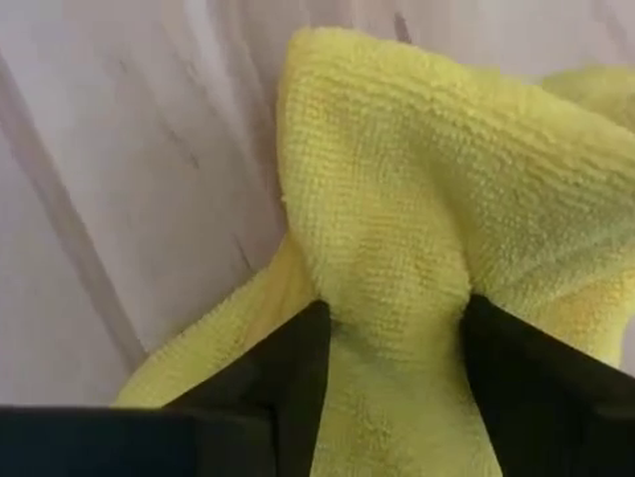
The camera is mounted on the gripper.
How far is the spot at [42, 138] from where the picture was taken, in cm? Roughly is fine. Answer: Approx. 11 cm
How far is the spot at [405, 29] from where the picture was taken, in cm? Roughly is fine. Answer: Approx. 12 cm
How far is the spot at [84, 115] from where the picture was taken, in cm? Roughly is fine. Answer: Approx. 11 cm
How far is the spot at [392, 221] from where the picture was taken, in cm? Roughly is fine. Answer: Approx. 10 cm
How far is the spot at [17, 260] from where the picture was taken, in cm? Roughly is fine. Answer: Approx. 11 cm
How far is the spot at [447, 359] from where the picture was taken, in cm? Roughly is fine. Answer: Approx. 10 cm
